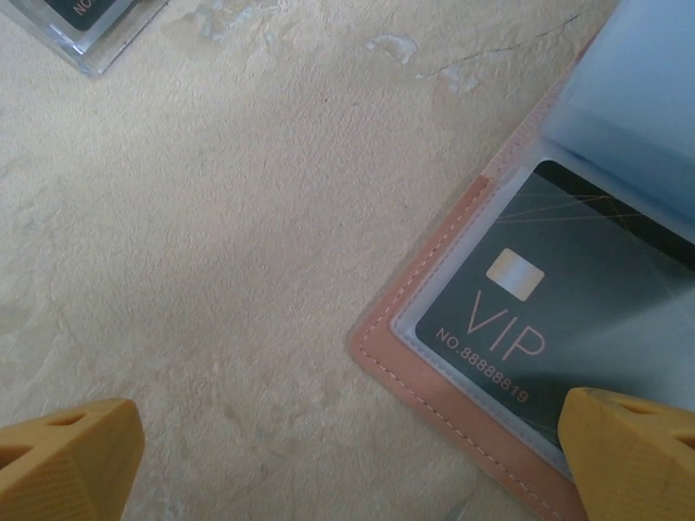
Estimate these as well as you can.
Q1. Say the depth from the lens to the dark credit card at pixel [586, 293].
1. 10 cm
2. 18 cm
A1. 1. 10 cm

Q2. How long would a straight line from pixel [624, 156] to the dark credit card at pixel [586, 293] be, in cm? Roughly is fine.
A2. 4 cm

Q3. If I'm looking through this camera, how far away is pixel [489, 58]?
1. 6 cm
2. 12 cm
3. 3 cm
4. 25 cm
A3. 2. 12 cm

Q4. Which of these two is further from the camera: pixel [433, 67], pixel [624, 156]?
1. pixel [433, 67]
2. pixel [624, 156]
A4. 1. pixel [433, 67]

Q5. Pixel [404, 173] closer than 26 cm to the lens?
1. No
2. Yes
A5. 2. Yes

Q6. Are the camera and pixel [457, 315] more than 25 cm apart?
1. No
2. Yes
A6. 1. No

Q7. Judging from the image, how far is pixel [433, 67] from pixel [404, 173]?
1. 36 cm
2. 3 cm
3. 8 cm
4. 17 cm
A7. 2. 3 cm

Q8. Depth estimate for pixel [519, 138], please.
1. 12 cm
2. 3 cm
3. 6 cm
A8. 1. 12 cm

